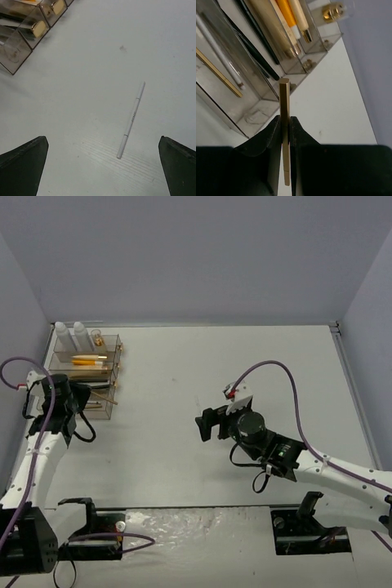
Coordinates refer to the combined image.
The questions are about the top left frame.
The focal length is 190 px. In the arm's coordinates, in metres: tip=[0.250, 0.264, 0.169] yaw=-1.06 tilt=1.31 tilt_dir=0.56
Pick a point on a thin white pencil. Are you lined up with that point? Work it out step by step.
Thin white pencil: at (131, 120)
Spot straight below the gripper: (122, 172)
Offset right in the picture ≈ 0.019 m
Offset up in the picture ≈ 0.089 m
Picture right, in the arm's axes = (cos(yaw), sin(yaw)) = (cos(-1.06), sin(-1.06)) = (0.489, -0.872)
Picture up, in the arm's axes = (-sin(yaw), cos(yaw)) = (0.872, 0.489)
Move = offset right × picture right + offset up × picture up = 0.019 × (0.489, -0.872) + 0.089 × (0.872, 0.489) = (0.087, 0.027) m
New position = tip + move = (0.250, 0.264) + (0.087, 0.027) = (0.337, 0.291) m
Distance to move = √(0.087² + 0.027²) = 0.091 m
Lined up (within 0.02 m)? 0.091 ≥ 0.02, so no
